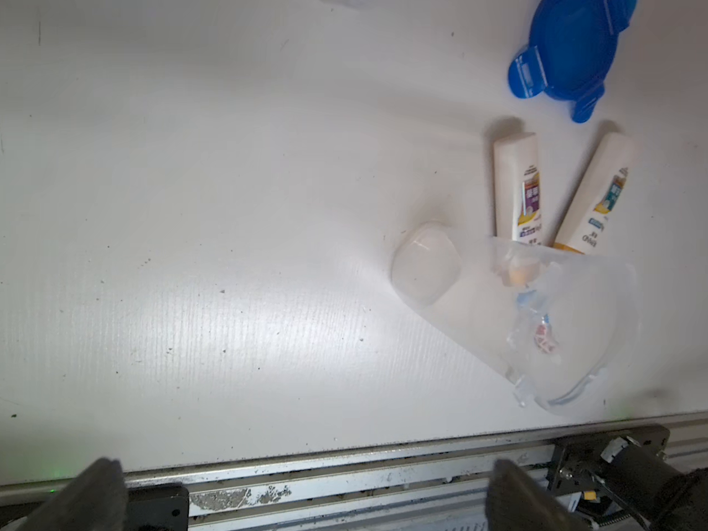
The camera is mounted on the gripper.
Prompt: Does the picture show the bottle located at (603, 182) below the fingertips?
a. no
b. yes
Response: a

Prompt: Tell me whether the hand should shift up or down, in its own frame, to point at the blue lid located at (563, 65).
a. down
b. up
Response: b

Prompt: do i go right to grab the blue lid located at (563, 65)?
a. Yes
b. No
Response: a

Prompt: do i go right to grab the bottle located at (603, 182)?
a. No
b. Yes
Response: b

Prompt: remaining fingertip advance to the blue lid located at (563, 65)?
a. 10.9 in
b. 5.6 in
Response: a

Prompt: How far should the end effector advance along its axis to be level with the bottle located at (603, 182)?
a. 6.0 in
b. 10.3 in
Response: b

